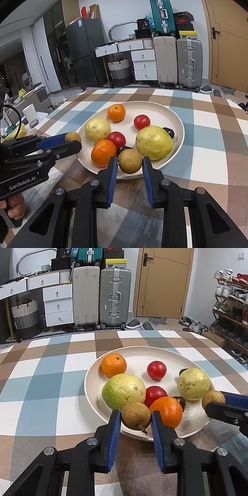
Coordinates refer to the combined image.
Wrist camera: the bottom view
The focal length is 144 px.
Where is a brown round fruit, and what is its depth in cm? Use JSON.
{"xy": [136, 416], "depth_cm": 11.0}
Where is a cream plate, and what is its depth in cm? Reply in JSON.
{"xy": [189, 429], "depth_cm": 16.3}
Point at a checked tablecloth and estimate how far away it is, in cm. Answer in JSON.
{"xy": [35, 380], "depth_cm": 21.2}
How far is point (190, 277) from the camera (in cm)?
221.1
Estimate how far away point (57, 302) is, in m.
1.36
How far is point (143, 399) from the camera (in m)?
0.16
